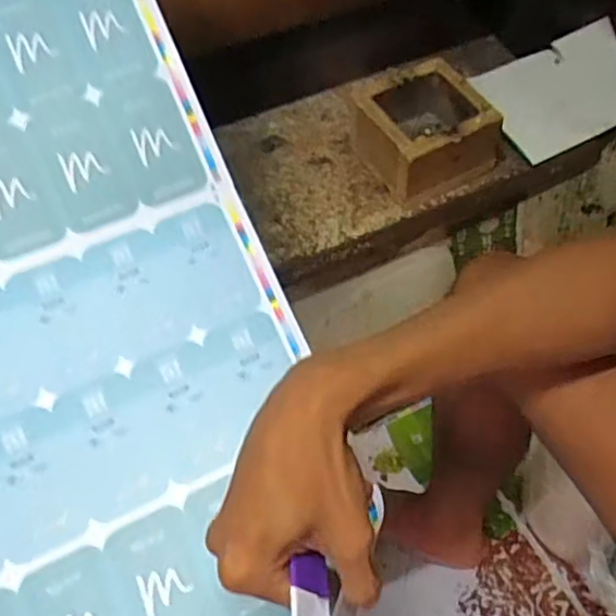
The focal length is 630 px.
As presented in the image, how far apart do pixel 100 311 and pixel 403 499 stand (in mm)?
464

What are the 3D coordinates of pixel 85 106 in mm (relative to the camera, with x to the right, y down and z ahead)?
(-166, -153, 485)

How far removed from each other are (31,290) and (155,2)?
235mm

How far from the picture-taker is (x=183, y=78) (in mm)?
493

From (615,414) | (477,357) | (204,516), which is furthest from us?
(204,516)

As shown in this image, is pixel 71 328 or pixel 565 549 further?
pixel 565 549

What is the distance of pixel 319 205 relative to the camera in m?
0.697

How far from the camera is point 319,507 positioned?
0.972 feet

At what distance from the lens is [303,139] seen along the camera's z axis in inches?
29.88

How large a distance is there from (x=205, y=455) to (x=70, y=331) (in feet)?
0.433

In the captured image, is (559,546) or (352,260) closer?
(352,260)

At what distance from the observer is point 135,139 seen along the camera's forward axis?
0.491 m

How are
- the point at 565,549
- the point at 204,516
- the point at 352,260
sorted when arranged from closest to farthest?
the point at 204,516, the point at 352,260, the point at 565,549

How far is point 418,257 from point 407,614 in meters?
0.417

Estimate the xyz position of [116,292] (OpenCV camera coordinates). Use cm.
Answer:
(-13.9, -1.2, 47.8)

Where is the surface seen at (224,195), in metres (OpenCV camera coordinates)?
(-0.065, -0.089, 0.501)

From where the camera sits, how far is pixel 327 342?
0.749m

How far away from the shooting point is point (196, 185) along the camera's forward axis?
499 millimetres

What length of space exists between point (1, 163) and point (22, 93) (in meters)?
0.055

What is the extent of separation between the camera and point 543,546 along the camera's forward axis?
2.521 feet

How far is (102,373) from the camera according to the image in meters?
0.467

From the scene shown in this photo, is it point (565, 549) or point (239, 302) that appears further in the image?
point (565, 549)

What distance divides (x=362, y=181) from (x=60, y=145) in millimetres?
336
